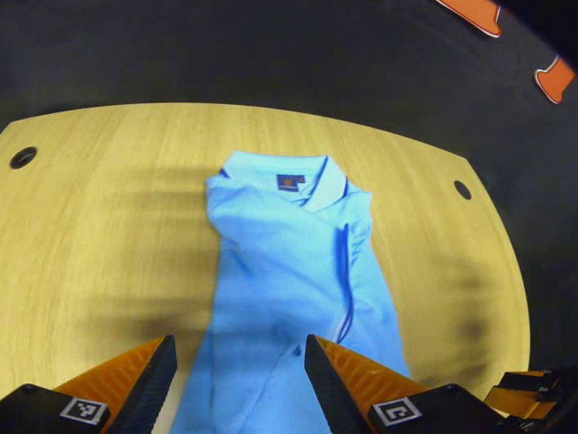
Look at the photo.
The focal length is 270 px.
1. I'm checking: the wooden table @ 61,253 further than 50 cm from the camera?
no
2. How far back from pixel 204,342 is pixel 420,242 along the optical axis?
15.4 cm
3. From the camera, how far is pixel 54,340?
15.9 cm
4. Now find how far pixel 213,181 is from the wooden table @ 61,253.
21.8 cm
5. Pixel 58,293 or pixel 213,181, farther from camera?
pixel 213,181
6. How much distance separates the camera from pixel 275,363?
21.6 cm
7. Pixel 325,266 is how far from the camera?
28.7 cm
